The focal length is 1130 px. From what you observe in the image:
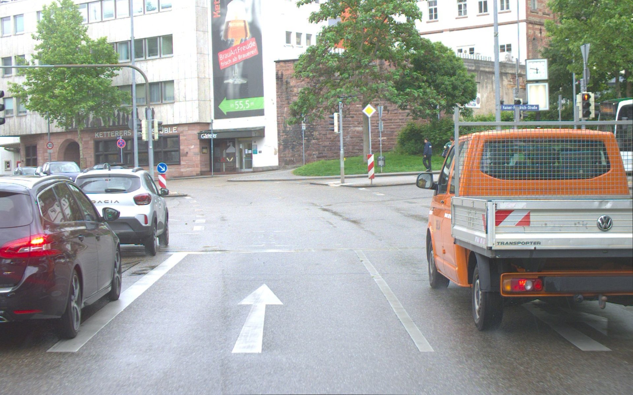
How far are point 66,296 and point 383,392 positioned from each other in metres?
2.84

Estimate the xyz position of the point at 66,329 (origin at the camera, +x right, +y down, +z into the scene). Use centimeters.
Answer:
(-206, 113, 939)

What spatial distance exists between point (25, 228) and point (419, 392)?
344 cm

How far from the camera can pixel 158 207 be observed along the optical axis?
1853cm

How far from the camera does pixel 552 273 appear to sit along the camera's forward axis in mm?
9239

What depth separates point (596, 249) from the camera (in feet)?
29.6

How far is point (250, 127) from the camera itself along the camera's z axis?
7950cm

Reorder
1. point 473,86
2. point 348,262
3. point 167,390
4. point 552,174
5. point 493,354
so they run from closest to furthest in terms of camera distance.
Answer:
point 167,390, point 493,354, point 552,174, point 348,262, point 473,86

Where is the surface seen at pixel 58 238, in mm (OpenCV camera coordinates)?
(-2141, 373, 9447)

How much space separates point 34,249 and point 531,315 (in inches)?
164

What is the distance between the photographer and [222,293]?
44.2ft

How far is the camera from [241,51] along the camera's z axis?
262 ft

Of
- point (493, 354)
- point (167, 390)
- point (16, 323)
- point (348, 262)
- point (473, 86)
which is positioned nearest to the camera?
point (167, 390)

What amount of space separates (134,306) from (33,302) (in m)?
3.35

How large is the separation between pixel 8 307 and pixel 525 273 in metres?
4.25

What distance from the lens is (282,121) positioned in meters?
77.8

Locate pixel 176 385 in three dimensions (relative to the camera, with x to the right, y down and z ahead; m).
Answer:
(-1.01, 1.41, 8.32)

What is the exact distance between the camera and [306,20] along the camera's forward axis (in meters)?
78.7

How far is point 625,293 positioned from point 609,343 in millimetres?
1014

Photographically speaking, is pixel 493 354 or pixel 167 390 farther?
pixel 493 354

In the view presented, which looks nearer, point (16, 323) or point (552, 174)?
point (16, 323)

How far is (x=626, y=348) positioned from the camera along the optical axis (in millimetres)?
9415
